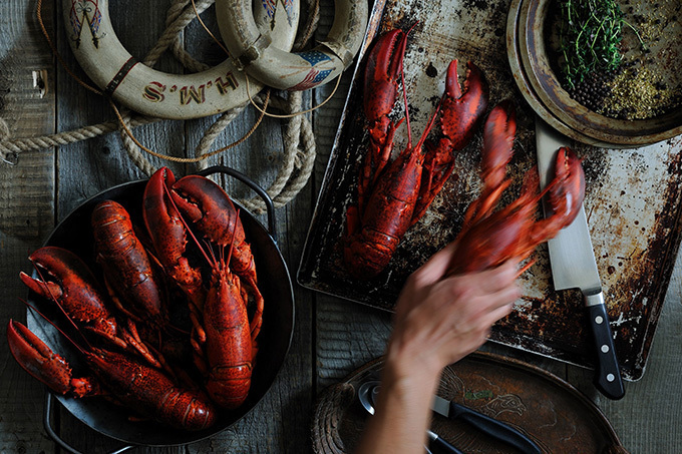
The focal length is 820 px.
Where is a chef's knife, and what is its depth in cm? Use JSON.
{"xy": [580, 269], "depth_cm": 87.8}
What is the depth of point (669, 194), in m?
0.891
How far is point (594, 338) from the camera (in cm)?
87.8
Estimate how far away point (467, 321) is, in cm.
65.8
